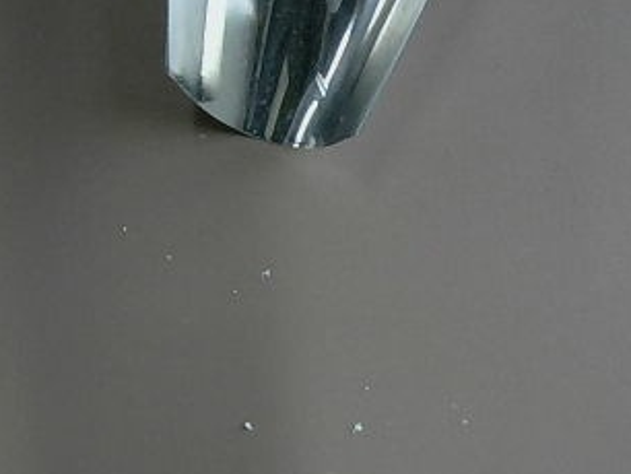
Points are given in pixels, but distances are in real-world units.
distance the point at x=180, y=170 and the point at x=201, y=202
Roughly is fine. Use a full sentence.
The distance of the point at x=180, y=170 from the point at x=201, y=202 is about 14 millimeters.
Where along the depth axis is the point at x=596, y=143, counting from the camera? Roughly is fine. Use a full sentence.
The picture puts the point at x=596, y=143 at a depth of 324 millimeters.
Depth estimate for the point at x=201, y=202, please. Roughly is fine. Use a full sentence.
The z-distance from the camera to the point at x=201, y=202 is 344 millimeters.
